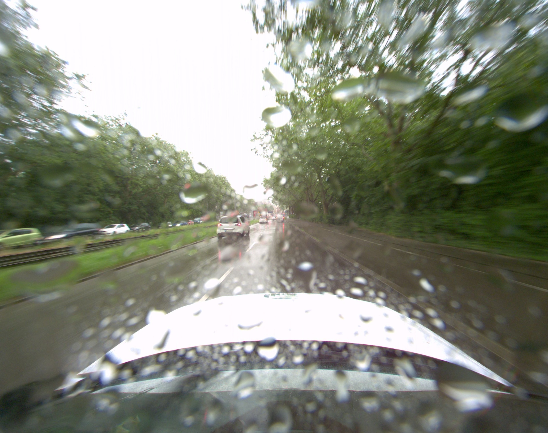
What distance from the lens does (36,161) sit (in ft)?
60.7

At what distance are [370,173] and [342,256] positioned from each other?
37.3 feet

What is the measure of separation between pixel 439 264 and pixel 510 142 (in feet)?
15.0

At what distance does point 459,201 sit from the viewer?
8.06m

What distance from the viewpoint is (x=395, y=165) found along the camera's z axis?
38.5ft

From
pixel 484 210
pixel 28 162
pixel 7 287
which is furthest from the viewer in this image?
pixel 28 162

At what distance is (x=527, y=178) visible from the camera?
17.9 ft

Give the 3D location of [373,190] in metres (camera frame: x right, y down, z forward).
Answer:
(6.44, -1.67, 13.79)

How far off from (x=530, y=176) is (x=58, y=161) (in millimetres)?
29804

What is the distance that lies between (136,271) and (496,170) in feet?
38.3

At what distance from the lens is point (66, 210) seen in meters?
24.1

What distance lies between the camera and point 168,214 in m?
52.9

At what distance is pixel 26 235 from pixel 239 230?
17.7 metres

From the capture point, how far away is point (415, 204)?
10.5 meters

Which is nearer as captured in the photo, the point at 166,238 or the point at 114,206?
the point at 166,238

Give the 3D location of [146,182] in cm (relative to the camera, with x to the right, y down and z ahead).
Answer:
(-2868, -711, 4488)

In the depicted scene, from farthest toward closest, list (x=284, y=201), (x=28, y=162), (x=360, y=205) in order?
(x=284, y=201), (x=28, y=162), (x=360, y=205)

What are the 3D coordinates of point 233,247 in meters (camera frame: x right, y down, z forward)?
(-2.87, 2.08, 13.27)

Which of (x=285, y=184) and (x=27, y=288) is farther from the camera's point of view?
(x=285, y=184)

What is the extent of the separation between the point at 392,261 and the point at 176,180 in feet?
130

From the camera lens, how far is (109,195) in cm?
3275

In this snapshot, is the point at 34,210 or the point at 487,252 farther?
the point at 34,210

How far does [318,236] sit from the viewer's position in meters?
14.4
